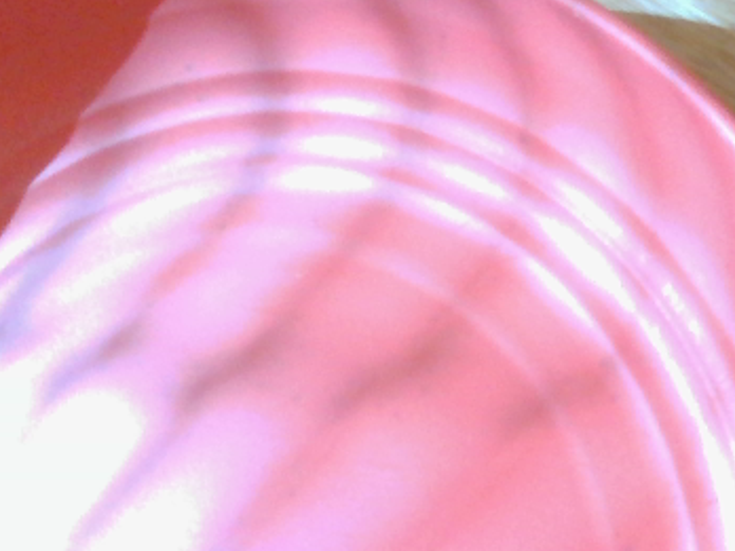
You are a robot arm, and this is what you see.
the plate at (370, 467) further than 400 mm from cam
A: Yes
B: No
B
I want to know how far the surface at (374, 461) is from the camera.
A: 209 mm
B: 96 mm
A
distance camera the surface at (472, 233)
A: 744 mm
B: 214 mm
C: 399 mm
B
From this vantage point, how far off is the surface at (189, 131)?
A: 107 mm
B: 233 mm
B
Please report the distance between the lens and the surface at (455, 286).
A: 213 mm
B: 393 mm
A
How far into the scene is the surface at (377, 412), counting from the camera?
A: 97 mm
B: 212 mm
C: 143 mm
B
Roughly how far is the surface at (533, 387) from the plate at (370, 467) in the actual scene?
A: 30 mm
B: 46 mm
A
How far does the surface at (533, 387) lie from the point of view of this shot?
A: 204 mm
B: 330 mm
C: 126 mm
A
